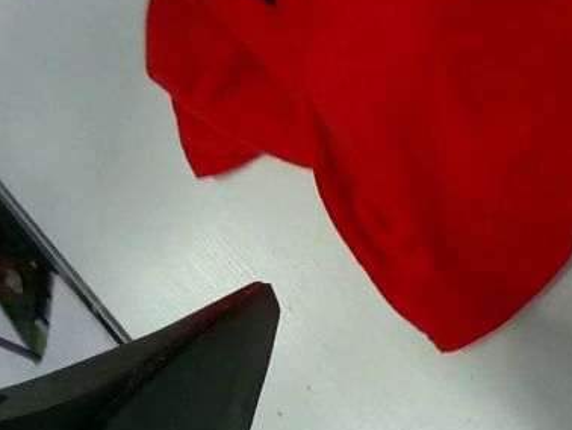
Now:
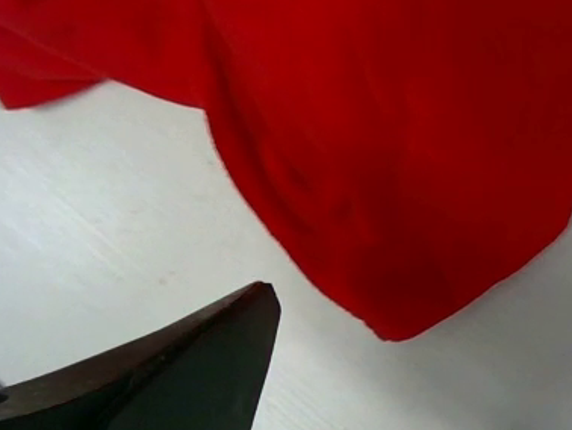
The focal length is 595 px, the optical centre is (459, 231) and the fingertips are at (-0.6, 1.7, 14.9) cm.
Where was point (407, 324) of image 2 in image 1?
[459, 337]
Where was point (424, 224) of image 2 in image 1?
[469, 253]
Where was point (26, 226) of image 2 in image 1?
[205, 267]
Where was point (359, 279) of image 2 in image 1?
[423, 301]
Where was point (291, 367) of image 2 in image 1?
[378, 380]
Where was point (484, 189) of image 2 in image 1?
[510, 223]
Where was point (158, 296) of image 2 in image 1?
[287, 320]
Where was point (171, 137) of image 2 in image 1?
[301, 194]
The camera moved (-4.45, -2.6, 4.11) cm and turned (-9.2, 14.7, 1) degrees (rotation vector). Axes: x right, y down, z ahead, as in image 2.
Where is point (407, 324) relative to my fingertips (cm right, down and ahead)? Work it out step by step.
Same point in image 1: (459, 337)
Lens distortion: small
With the camera's turn undone = (459, 337) rotated by (9.2, -14.7, -1) degrees = (305, 243)
Parallax in x = 305 − 407 = -102 px
Pixels from centre = 305 − 459 = -154 px
Depth = (focal length × move right − pixels from centre × move ahead) / parallax = (595 × (-4.45) − (-154) × 4.11) / (-102) = (-2647.75 − (-632.94)) / (-102) = -2014.81 / (-102) = 19.8 cm
Right of the camera = (x − centre x) × depth / focal length = (407 − 459) × 19.8 / 595 = -1.7 cm
Down from the camera = (y − centre y) × depth / focal length = (324 − 231) × 19.8 / 595 = 3.1 cm
From the fingertips = (right, down, depth) − fingertips = (-1.7, 3.1, 19.8) − (-0.6, 1.7, 14.9) = (-1.1, 1.4, 4.9) cm
If I closed now, would that point be between the fingertips? no
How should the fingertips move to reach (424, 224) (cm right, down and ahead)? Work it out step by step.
Same point in image 1: (469, 253)
Lens distortion: small
With the camera's turn undone = (469, 253) rotated by (9.2, -14.7, -1) degrees = (312, 157)
Parallax in x = 312 − 424 = -112 px
Pixels from centre = 312 − 459 = -147 px
Depth = (focal length × move right − pixels from centre × move ahead) / parallax = (595 × (-4.45) − (-147) × 4.11) / (-112) = (-2647.75 − (-604.17)) / (-112) = -2043.58 / (-112) = 18.2 cm
Right of the camera = (x − centre x) × depth / focal length = (424 − 459) × 18.2 / 595 = -1.1 cm
Down from the camera = (y − centre y) × depth / focal length = (224 − 231) × 18.2 / 595 = -0.2 cm
From the fingertips = (right, down, depth) − fingertips = (-1.1, -0.2, 18.2) − (-0.6, 1.7, 14.9) = (-0.5, -1.9, 3.3) cm
If I closed now, would that point be between the fingertips? no
